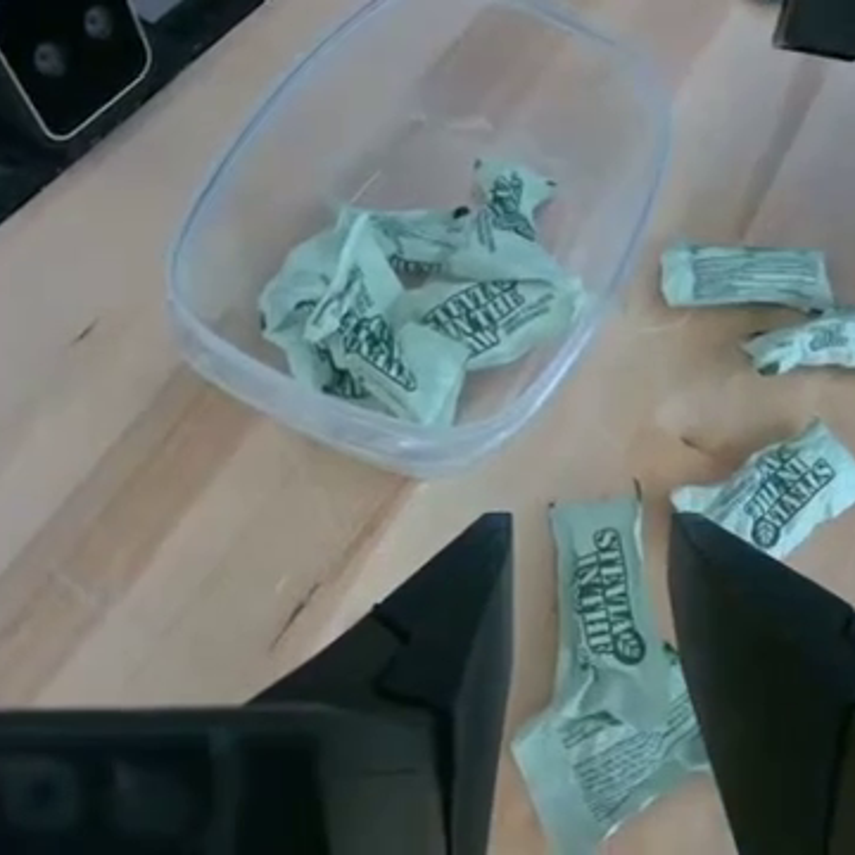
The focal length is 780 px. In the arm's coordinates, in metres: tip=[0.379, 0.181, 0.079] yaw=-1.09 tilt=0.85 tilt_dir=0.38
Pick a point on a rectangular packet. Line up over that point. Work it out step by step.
Rectangular packet: pixel (801, 478)
Going straight down, the gripper lands at: (535, 671)
Error right in the image ≈ 0.073 m
Error up in the image ≈ 0.052 m
Image right, in the arm's axes = (cos(yaw), sin(yaw)) = (cos(-1.09), sin(-1.09)) = (0.462, -0.887)
Image up, in the arm's axes = (-sin(yaw), cos(yaw)) = (0.887, 0.462)
Move = error right × image right + error up × image up = 0.073 × (0.462, -0.887) + 0.052 × (0.887, 0.462) = (0.080, -0.041) m
Goal = tip + move = (0.379, 0.181) + (0.080, -0.041) = (0.459, 0.140) m
Distance to move = √(0.080² + (-0.041)²) = 0.090 m
Lined up before the move (within 0.02 m)? 0.090 ≥ 0.02, so no
